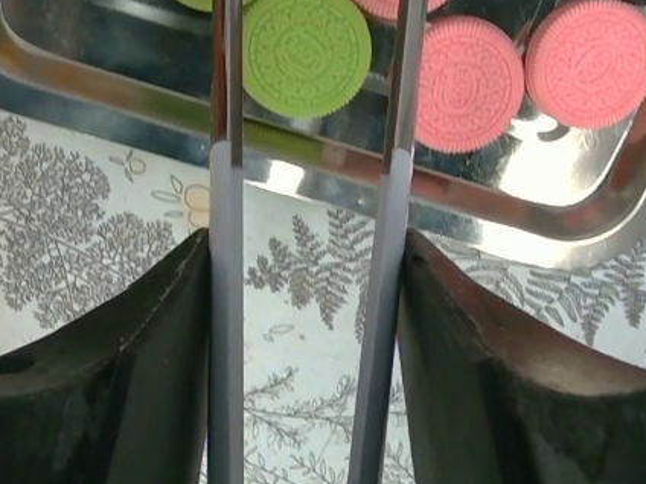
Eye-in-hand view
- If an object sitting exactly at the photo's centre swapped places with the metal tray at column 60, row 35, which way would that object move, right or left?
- left
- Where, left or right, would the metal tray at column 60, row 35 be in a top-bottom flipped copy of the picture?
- left
